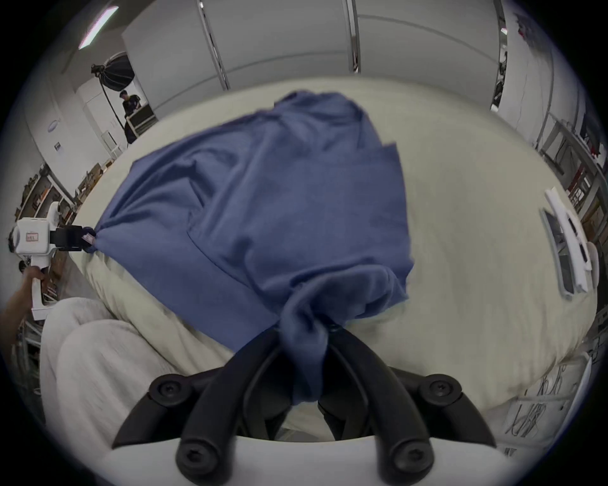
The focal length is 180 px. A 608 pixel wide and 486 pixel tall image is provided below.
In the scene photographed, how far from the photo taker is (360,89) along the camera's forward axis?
29.6cm

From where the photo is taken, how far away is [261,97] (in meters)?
0.34

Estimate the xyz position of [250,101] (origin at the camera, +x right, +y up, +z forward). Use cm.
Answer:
(-13.1, 34.5, 33.7)

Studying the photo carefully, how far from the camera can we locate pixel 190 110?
1.554 ft

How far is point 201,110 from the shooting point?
417 millimetres

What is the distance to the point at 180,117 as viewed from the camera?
463mm

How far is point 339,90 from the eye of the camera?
30.5 cm

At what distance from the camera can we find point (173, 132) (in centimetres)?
36.0

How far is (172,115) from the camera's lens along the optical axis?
561 millimetres

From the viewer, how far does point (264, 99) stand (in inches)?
12.68

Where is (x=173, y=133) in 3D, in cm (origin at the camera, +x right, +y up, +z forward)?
(-36.6, 30.8, 35.3)
